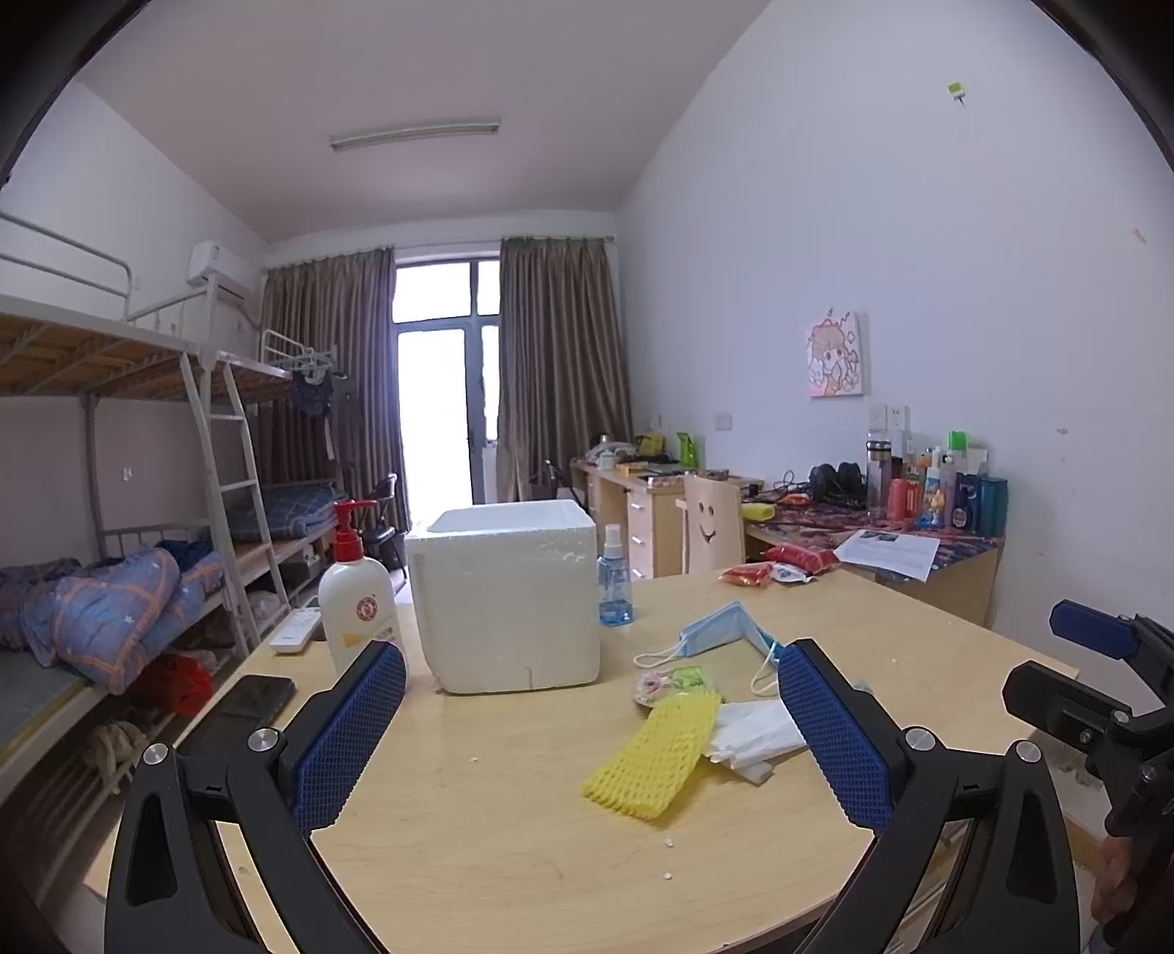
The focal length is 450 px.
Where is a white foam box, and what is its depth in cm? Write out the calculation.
Location: (503, 577)
Edge pixels: (414, 604), (596, 590)
Span in pixels = √((596 − 414)² + (604 − 590)²) = 183 px
Real span ≈ 16.9 cm
Distance from the camera = focal length × real span / span in pixels = 450 × 16.9 / 183 = 41.6 cm
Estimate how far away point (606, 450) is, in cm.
315.0
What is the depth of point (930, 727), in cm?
27.8
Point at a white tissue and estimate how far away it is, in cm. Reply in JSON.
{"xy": [752, 733], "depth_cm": 30.0}
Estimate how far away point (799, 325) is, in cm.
157.9
